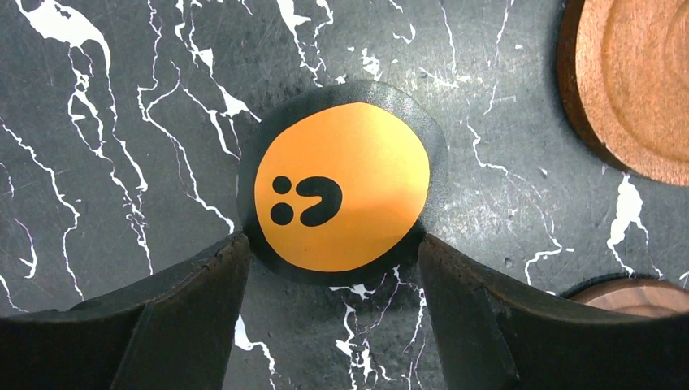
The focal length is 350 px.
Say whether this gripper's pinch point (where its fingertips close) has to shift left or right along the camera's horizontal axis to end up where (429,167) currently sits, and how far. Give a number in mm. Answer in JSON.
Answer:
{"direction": "right", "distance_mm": 39}

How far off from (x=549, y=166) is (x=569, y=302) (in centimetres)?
8.5

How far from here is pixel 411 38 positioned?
0.438ft

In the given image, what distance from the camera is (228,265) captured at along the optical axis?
12.2 centimetres

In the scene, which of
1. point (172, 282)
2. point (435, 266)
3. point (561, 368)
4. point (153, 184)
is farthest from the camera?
point (153, 184)

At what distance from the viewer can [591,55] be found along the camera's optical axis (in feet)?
0.407

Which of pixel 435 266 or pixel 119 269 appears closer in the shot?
pixel 435 266

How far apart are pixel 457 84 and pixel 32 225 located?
0.616 ft

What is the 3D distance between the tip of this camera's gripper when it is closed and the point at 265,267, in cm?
3.3

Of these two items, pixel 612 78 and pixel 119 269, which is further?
pixel 119 269

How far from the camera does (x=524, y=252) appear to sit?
152 mm

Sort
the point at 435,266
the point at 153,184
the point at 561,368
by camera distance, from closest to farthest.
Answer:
the point at 561,368
the point at 435,266
the point at 153,184

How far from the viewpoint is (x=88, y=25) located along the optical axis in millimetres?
132

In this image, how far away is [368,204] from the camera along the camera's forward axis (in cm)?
14.0

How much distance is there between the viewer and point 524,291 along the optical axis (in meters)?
0.086

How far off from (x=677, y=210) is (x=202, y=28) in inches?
8.22

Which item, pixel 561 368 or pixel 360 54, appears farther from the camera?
pixel 360 54

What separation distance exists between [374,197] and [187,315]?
7.9 cm

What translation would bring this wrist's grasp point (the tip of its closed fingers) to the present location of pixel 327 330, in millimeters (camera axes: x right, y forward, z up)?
(-2, 12, -43)

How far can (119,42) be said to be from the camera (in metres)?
0.134

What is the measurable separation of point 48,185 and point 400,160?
14.7cm

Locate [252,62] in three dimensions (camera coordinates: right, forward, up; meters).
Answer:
(-0.033, 0.135, 0.052)

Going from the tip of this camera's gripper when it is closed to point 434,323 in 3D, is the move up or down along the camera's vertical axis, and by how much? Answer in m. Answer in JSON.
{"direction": "down", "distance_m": 0.027}

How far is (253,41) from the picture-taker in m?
0.134

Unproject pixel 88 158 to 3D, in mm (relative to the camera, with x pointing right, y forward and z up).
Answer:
(-103, 143, 17)

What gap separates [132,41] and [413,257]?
5.63 inches

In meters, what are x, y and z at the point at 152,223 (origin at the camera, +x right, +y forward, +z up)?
(-0.080, 0.150, -0.011)
